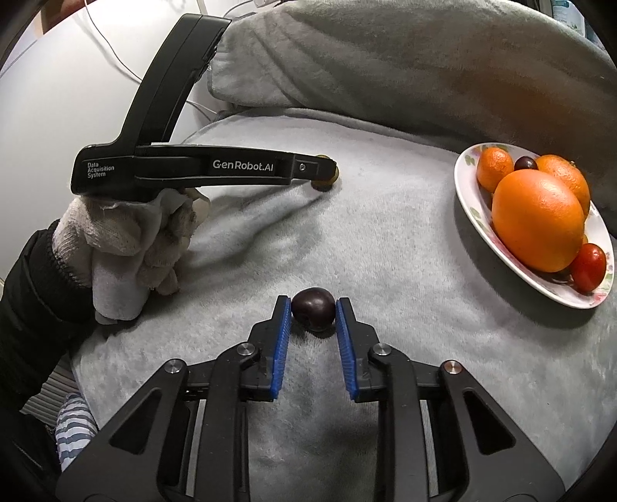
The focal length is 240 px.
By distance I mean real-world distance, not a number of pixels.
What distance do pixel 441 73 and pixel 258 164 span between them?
0.652 feet

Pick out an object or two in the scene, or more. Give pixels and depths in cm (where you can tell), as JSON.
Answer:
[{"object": "red tomato", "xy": [588, 266]}, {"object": "dark cherry", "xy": [312, 314], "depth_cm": 11.7}, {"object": "flowered plate", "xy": [468, 193], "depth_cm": 14.2}]

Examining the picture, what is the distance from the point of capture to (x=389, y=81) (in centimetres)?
20.1

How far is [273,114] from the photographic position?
1.171 ft

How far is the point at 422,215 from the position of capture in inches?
6.59

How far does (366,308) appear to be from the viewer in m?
0.132

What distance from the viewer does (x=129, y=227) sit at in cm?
10.2

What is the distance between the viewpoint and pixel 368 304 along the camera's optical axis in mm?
133

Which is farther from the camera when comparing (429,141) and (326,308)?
(429,141)

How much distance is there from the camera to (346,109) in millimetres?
278

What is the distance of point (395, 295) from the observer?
0.438 ft

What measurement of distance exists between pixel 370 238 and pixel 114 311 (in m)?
0.197

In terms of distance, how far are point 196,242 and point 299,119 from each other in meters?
0.238

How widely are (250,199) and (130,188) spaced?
0.135 metres

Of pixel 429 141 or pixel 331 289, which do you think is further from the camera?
pixel 429 141

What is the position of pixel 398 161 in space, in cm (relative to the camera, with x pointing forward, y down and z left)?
(21.5, -8.2, -8.8)

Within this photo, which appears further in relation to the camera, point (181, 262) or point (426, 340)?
point (181, 262)

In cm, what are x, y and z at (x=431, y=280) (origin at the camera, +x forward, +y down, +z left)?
(13.4, 2.3, -7.6)
